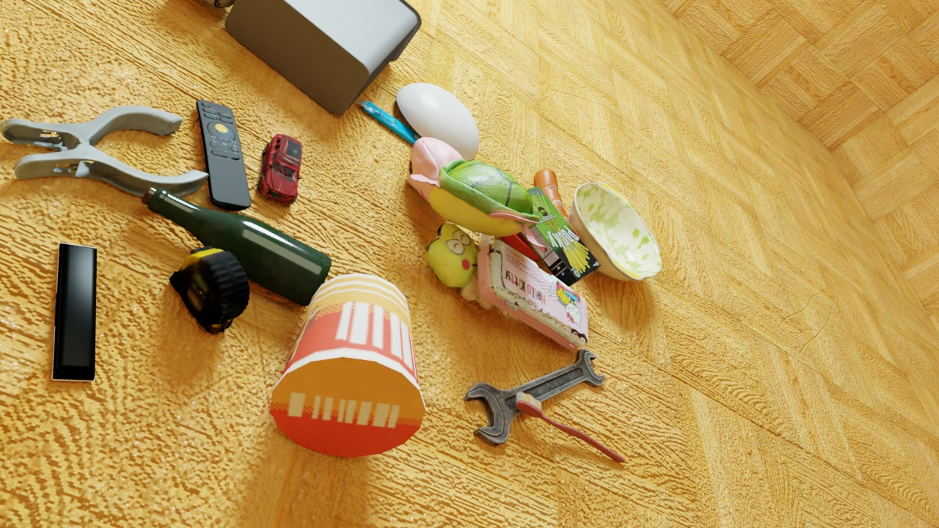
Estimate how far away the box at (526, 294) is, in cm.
84.4
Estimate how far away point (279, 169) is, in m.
0.722
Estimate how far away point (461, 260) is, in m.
0.804
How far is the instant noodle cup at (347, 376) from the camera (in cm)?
59.7
